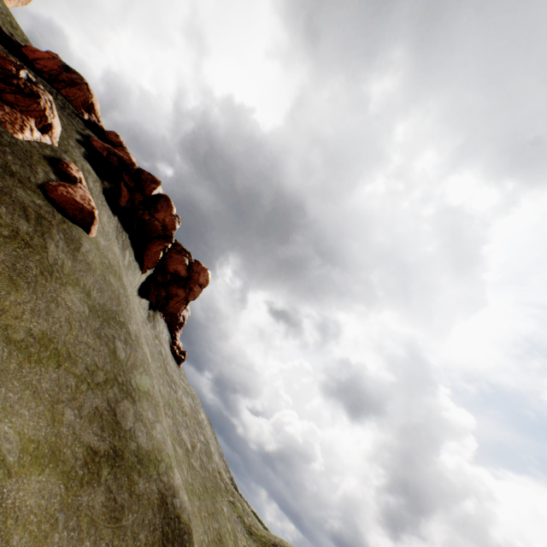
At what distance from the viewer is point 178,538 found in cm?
1188

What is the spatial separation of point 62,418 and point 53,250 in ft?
21.6

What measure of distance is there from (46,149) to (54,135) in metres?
1.71

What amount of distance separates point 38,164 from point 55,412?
11.7 m

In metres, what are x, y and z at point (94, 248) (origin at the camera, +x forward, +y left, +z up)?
(14.67, 9.61, 1.35)

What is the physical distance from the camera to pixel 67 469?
8.66 metres

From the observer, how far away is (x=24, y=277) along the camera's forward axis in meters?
9.52

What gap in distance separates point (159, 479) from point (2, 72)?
21640 millimetres

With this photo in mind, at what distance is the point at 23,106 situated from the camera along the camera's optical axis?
1452 centimetres

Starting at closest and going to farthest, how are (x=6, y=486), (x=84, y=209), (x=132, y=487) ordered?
(x=6, y=486), (x=132, y=487), (x=84, y=209)

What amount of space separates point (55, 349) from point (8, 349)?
1.98 m

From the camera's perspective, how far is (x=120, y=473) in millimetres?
10617

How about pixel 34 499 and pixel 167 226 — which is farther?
pixel 167 226

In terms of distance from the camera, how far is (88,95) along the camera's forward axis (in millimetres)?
25953

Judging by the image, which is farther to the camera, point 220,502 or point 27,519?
point 220,502

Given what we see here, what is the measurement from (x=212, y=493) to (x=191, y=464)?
3970 millimetres

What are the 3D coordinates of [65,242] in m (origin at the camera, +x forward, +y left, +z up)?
(12.41, 9.44, 1.42)

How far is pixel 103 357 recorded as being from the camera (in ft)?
42.0

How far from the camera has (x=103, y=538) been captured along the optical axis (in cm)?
880

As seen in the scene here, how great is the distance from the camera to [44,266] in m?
10.7

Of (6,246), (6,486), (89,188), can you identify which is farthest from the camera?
(89,188)

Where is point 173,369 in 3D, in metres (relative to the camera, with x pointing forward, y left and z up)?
(28.08, 10.31, -9.87)

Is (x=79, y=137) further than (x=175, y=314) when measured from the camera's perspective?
No
